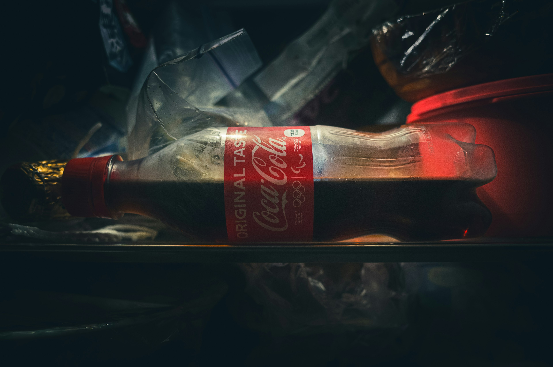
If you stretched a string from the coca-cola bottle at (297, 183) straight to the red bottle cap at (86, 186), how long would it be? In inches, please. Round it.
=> 4 inches
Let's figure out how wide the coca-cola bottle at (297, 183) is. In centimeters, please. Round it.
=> 5 centimeters
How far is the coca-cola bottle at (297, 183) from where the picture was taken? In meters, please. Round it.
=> 0.13 meters
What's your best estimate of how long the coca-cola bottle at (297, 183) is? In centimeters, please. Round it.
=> 20 centimeters
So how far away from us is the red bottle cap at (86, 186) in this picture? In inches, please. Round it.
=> 5 inches
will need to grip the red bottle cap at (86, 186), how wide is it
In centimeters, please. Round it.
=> 3 centimeters
